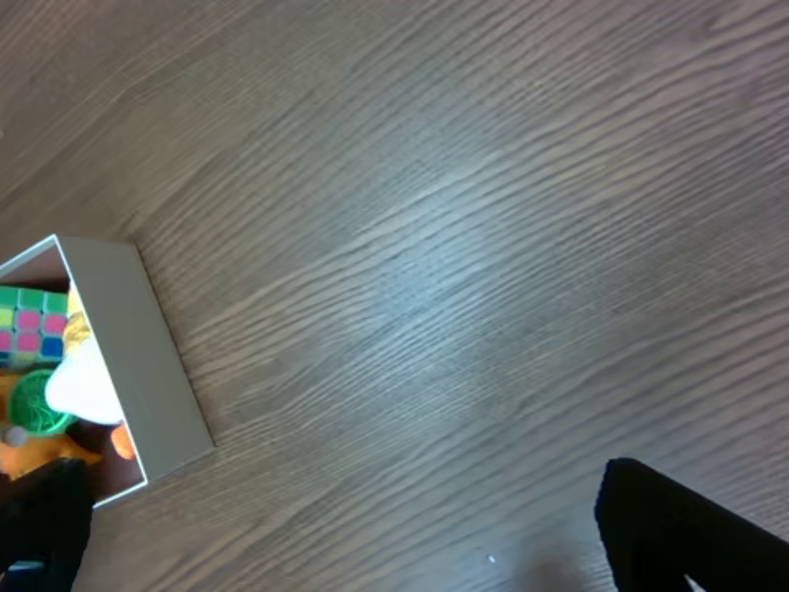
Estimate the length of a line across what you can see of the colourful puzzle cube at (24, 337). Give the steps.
Physical size ~ 6.6 cm
Edges: (24, 288), (24, 370)
Size in pixels = 370 - 288 = 82 px
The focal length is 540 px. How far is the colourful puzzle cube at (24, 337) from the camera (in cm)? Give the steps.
Distance from the camera = focal length * physical size / size in pixels = 540 * 6.6 / 82 = 43.5 cm
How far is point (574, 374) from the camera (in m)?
0.365
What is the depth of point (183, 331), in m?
0.455
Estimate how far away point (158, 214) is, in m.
0.463
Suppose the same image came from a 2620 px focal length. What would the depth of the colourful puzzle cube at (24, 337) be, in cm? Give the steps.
Distance from the camera = focal length * physical size / size in pixels = 2620 * 6.6 / 82 = 210.9 cm
